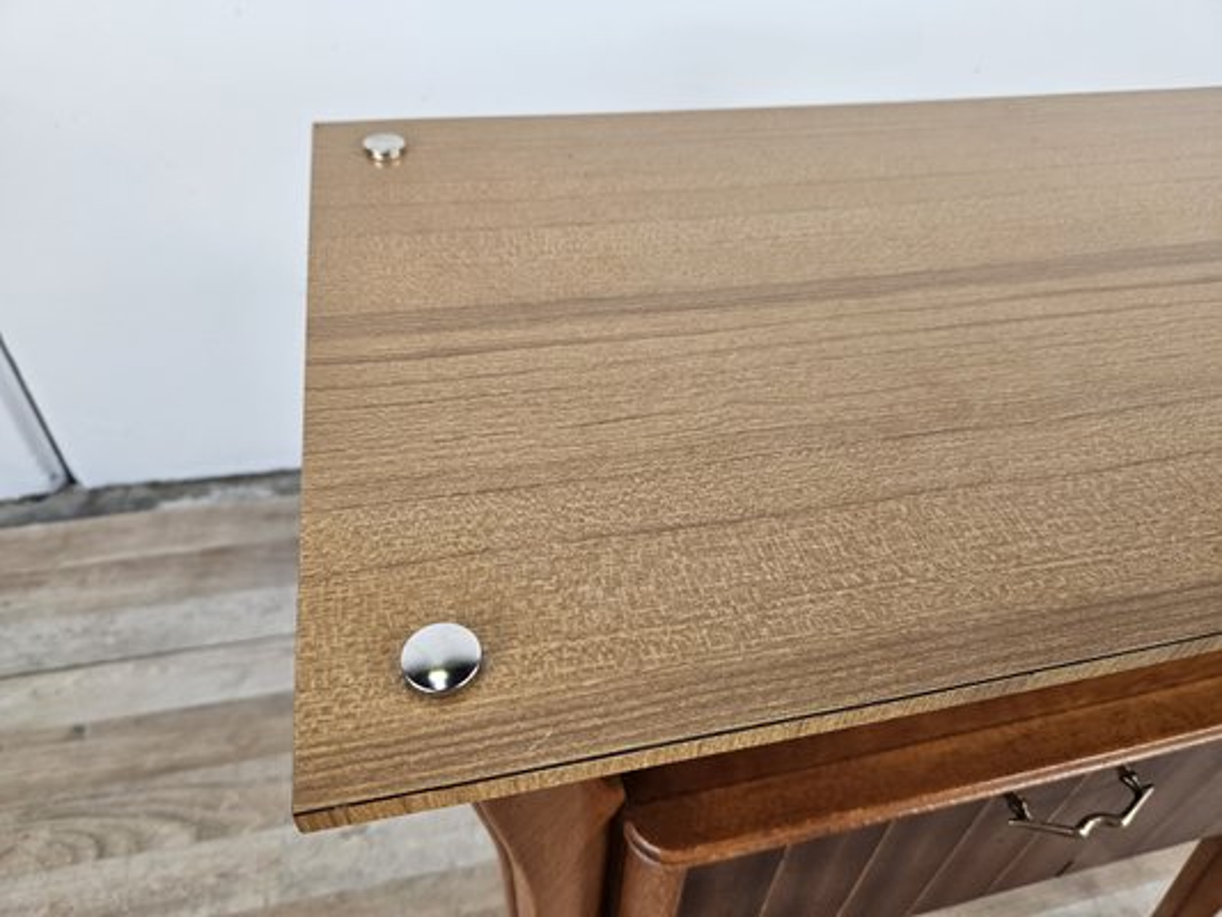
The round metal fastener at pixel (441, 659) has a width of 2.9 centimeters.
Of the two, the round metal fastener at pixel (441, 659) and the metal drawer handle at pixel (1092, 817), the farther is the metal drawer handle.
